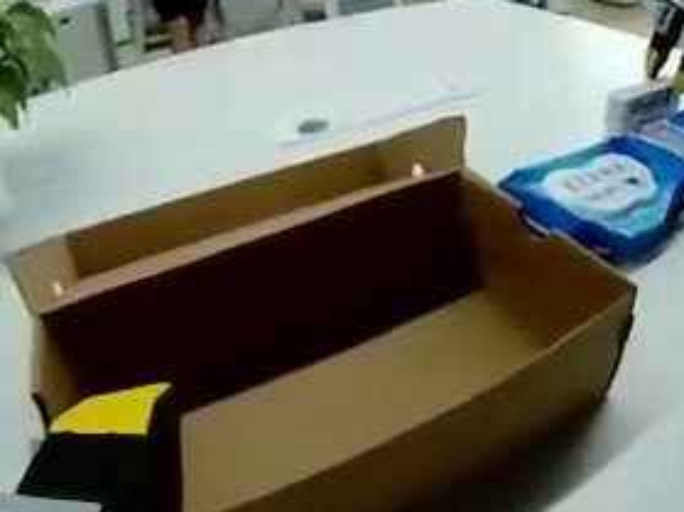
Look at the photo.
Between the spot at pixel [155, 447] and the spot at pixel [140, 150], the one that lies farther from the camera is the spot at pixel [140, 150].
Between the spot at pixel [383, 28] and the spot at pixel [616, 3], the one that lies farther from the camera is the spot at pixel [616, 3].
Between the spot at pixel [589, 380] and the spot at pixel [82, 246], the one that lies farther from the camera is the spot at pixel [82, 246].
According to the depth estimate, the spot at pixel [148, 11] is 274.4 cm from the camera.
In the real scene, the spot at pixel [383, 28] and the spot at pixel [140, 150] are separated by 60.7 cm, point to point.
